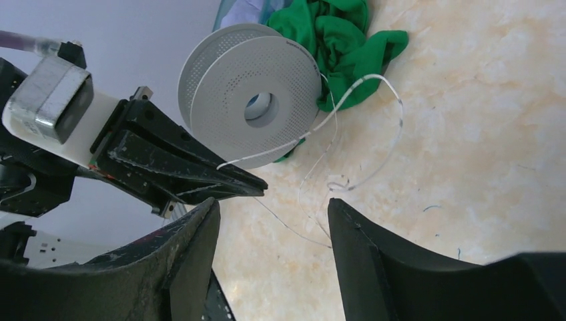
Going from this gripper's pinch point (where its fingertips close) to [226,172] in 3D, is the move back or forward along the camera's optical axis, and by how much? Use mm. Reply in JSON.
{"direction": "forward", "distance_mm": 97}

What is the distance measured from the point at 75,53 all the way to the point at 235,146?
247 millimetres

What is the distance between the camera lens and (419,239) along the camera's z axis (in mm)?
298

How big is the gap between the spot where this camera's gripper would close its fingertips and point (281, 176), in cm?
35.6

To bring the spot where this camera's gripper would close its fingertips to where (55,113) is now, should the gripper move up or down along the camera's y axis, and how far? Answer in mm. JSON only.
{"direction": "up", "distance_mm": 49}

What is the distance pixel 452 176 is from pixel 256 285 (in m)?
0.365

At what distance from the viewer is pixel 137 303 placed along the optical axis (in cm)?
6.1

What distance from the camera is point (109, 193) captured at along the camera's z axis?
33.45 inches

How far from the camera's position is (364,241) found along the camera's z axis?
0.289 ft

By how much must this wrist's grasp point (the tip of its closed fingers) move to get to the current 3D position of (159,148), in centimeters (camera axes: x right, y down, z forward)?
(-9.2, -3.1, 7.3)

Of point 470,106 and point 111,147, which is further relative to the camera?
point 470,106

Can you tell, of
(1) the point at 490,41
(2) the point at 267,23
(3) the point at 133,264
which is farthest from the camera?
(2) the point at 267,23

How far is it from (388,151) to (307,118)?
14.7 centimetres

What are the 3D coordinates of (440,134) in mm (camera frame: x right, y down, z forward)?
(165, -29, 302)

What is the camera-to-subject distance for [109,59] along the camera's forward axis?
2.356 feet

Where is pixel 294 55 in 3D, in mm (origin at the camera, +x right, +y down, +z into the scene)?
(14, -138, 374)

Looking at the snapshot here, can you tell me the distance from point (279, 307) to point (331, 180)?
0.703ft

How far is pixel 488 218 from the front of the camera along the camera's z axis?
0.832 feet

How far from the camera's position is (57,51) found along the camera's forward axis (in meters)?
0.172

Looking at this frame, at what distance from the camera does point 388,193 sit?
336 millimetres

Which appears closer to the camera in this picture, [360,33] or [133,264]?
[133,264]

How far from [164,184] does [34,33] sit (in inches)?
26.32

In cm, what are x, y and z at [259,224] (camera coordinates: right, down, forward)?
(-4.3, 11.3, 52.9)

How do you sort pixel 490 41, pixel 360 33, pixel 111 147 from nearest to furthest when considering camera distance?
pixel 111 147, pixel 490 41, pixel 360 33

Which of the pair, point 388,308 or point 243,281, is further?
point 243,281

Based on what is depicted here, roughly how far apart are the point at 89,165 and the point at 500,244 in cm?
33.3

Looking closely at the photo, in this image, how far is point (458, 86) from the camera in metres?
0.296
